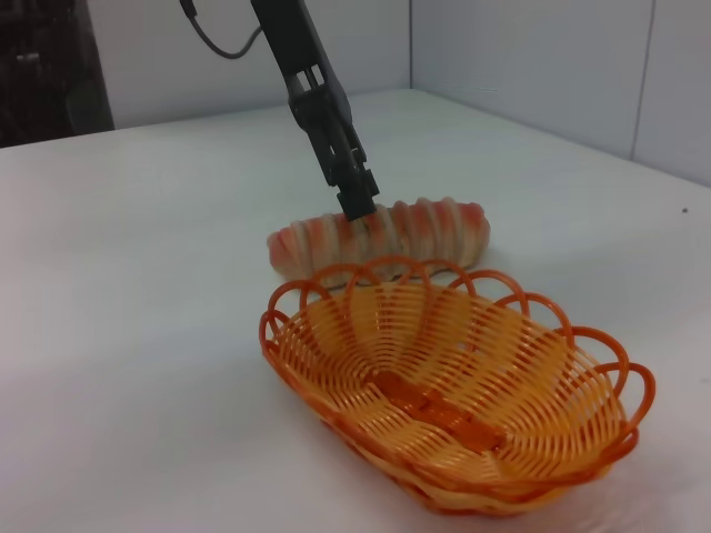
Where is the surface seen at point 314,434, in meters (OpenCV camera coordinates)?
(-0.022, 0.076, 0.306)

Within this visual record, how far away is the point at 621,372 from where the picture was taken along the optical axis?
26.1 centimetres

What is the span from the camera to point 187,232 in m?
0.529

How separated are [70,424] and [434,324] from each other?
181mm

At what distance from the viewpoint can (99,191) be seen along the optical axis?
62.9 cm

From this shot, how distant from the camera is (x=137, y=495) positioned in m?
0.278

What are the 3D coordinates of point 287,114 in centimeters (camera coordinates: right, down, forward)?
(-9.7, -19.7, 86.8)

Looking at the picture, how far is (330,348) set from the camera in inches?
13.07

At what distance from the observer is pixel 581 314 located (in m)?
0.389

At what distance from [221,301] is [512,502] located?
246 millimetres

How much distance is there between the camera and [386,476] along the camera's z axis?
0.919ft

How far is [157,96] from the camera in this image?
84.9 centimetres

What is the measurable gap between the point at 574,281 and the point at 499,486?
226mm

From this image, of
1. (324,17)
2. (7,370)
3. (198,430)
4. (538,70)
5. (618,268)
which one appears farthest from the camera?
(324,17)

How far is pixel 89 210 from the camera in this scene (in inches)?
22.98

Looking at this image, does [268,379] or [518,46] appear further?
[518,46]

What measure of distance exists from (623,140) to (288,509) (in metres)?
0.513

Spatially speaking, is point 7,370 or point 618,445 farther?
point 7,370

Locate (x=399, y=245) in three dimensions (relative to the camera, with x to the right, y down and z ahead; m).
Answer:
(0.023, -0.014, 0.421)

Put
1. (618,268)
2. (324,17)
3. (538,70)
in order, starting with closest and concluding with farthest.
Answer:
(618,268), (538,70), (324,17)

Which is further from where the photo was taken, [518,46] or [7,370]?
[518,46]

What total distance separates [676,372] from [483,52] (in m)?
0.559

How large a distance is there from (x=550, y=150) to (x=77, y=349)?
1.590ft
